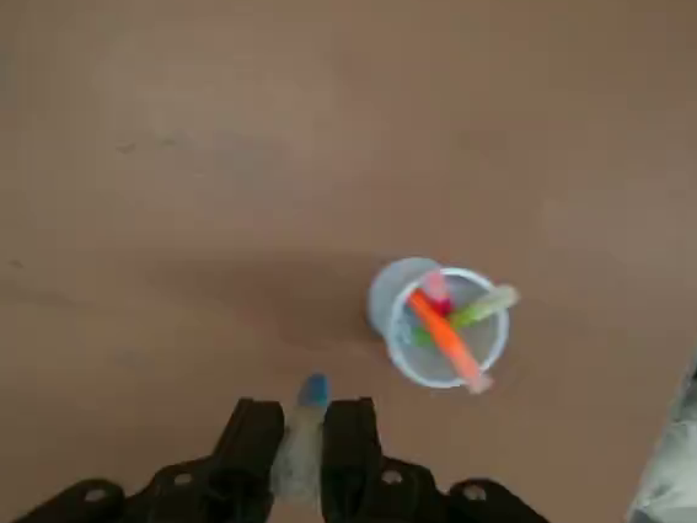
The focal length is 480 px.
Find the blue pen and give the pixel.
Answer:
[303, 447]

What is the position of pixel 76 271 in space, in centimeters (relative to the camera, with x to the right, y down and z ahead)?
(-22.8, 0.8, 39.0)

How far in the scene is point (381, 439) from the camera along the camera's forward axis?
1.483 ft

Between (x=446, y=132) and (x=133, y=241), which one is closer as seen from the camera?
(x=133, y=241)

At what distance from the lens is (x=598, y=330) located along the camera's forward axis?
47.1cm

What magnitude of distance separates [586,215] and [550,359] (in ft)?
0.468

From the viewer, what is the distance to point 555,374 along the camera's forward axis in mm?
471

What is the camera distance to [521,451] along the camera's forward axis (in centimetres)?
47.7

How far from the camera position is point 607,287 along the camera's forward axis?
0.466m

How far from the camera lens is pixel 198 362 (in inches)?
16.36

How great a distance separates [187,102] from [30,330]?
0.233 metres

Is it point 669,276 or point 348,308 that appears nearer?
point 348,308

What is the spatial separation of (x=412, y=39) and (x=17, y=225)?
361 millimetres

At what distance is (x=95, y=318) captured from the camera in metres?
0.397

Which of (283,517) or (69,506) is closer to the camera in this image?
(69,506)

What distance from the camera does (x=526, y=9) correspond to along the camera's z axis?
41.8 centimetres

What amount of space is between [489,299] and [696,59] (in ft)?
1.067

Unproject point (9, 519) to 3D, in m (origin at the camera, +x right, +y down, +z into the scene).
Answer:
(-0.304, 0.232, 0.409)
